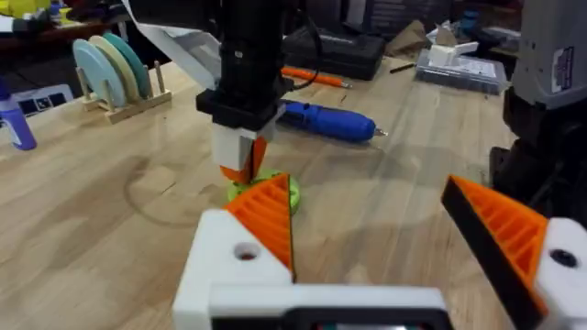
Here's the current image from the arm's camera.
The depth at the spot at column 391, row 264 is 35.6 cm.
Along the camera's viewing axis, the spot at column 292, row 94 is 68.9 cm out.
Of the spot at column 117, row 41 and the spot at column 414, row 271, the camera is farther from the spot at column 117, row 41.
The photo places the spot at column 156, row 279 at a depth of 32.3 cm.
